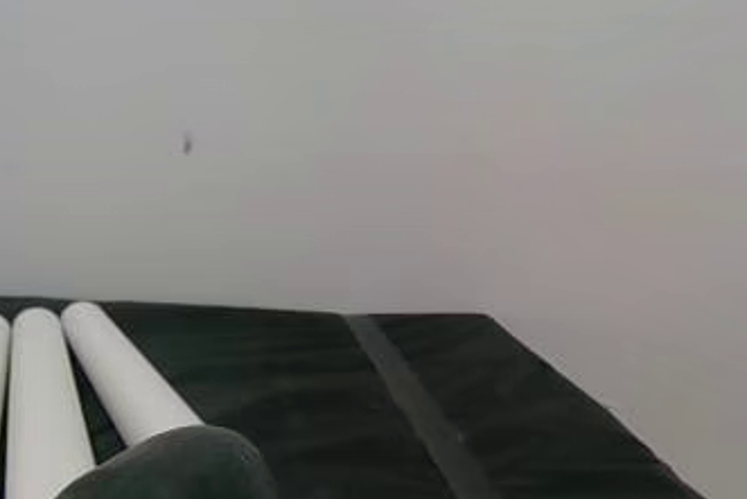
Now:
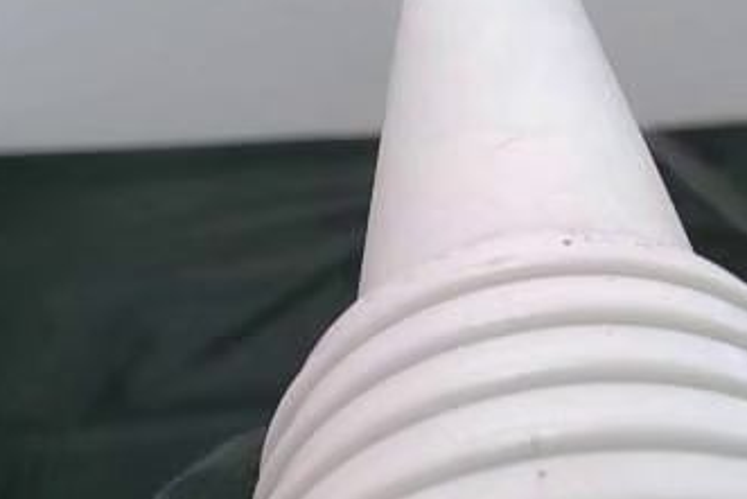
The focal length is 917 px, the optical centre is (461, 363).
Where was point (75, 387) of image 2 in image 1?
out of view
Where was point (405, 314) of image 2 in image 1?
moved
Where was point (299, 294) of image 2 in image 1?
out of view
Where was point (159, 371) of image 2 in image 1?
out of view
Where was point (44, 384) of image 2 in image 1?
out of view
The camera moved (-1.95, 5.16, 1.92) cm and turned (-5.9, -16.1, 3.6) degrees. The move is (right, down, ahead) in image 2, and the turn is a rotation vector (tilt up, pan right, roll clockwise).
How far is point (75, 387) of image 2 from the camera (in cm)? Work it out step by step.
In image 1: out of view, so can't triangulate
Depth ≈ 32.9 cm
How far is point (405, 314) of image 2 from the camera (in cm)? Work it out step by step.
In image 1: it moved, so can't triangulate
Depth ≈ 6.3 cm
